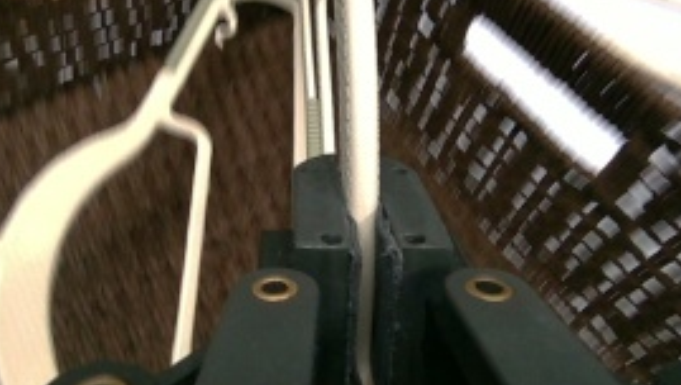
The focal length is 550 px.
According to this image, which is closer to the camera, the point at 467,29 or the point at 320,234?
the point at 320,234

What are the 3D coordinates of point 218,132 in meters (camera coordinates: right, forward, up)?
(-0.067, 0.296, 0.033)

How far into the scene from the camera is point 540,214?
24.9 centimetres

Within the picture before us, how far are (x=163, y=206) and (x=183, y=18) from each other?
0.120 m

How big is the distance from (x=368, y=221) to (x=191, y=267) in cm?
18.6

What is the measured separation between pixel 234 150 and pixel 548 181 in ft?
0.507

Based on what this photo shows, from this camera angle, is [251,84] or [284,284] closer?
[284,284]

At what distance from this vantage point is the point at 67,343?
23.4 cm

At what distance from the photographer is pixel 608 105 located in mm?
196

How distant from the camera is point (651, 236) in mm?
208

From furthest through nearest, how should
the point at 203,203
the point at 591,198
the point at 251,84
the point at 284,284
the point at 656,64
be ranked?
the point at 656,64 > the point at 251,84 > the point at 203,203 > the point at 591,198 > the point at 284,284

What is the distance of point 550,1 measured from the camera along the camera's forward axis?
199mm

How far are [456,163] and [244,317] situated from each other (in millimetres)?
228

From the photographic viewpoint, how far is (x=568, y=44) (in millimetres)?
197

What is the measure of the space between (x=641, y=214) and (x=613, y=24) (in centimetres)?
22.4

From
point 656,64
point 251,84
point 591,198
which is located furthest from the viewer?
point 656,64

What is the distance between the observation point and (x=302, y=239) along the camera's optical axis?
0.081 m

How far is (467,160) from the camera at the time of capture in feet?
0.904

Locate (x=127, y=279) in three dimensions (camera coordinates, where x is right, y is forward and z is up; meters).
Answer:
(-0.100, 0.251, -0.041)

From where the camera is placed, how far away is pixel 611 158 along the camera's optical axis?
0.206 meters

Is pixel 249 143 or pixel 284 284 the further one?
pixel 249 143

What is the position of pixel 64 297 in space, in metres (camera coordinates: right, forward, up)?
(-0.127, 0.244, -0.048)

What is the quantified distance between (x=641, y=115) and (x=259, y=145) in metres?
0.179
